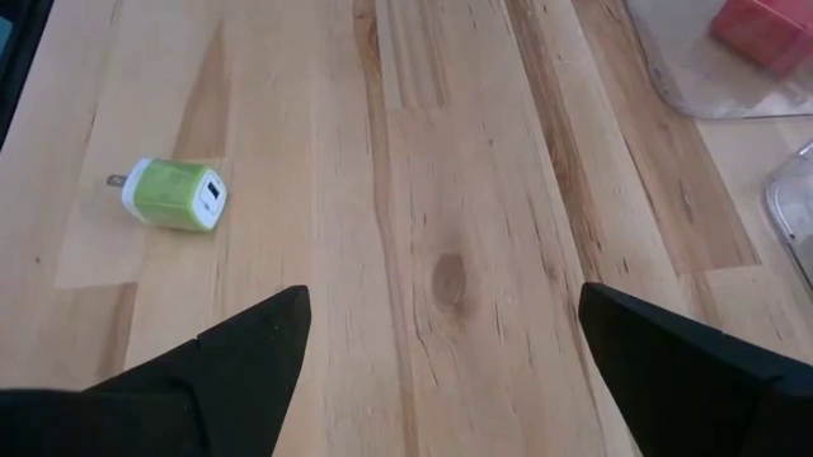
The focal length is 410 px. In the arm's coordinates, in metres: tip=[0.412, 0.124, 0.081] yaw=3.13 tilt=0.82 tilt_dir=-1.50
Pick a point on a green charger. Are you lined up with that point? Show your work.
Green charger: pixel (173, 191)
Going straight down, the gripper lands at: (455, 353)
Error right in the picture ≈ -0.130 m
Error up in the picture ≈ 0.069 m
Picture right, in the arm's axes = (cos(yaw), sin(yaw)) = (cos(3.13), sin(3.13)) = (-1.000, 0.012)
Picture up, in the arm's axes = (-sin(yaw), cos(yaw)) = (-0.012, -1.000)
Move = error right × picture right + error up × picture up = -0.130 × (-1.000, 0.012) + 0.069 × (-0.012, -1.000) = (0.129, -0.071) m
Target = tip + move = (0.412, 0.124) + (0.129, -0.071) = (0.541, 0.053) m
Distance to move = √(0.129² + (-0.071)²) = 0.147 m
Lined up (within 0.02 m)? 0.147 ≥ 0.02, so no
